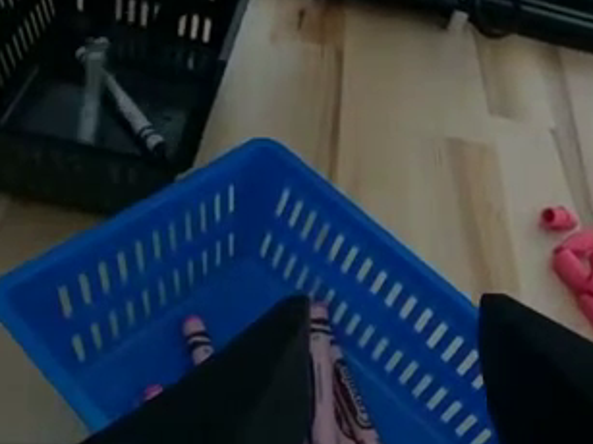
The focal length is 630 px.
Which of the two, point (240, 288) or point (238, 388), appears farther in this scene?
point (240, 288)

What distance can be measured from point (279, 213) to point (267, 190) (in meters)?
0.010

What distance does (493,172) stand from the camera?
1.125 ft

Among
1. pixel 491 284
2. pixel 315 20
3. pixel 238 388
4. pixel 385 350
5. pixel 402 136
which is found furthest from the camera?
pixel 315 20

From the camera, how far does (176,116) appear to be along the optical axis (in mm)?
318

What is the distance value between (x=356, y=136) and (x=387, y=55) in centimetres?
8.4

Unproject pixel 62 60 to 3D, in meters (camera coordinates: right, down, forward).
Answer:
(-0.119, -0.083, 0.328)

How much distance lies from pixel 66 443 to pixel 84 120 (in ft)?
0.494

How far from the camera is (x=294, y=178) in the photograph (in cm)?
23.6

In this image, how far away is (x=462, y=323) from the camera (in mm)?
211

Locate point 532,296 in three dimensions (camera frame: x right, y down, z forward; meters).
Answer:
(0.113, 0.035, 0.292)

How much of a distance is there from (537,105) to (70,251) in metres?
0.313

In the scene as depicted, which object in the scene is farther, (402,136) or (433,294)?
(402,136)

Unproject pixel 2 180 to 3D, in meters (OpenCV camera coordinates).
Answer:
(-0.116, -0.017, 0.257)

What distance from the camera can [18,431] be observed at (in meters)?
0.213

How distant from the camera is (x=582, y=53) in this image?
448mm

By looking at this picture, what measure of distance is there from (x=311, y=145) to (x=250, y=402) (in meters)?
0.267

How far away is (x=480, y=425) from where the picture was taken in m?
0.225

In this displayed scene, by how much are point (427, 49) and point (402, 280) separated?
0.237 m

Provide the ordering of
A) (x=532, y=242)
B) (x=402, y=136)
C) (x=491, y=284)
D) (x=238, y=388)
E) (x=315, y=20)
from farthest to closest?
(x=315, y=20)
(x=402, y=136)
(x=532, y=242)
(x=491, y=284)
(x=238, y=388)

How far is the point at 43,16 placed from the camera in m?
0.328

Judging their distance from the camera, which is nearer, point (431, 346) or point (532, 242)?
point (431, 346)

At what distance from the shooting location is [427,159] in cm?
33.9
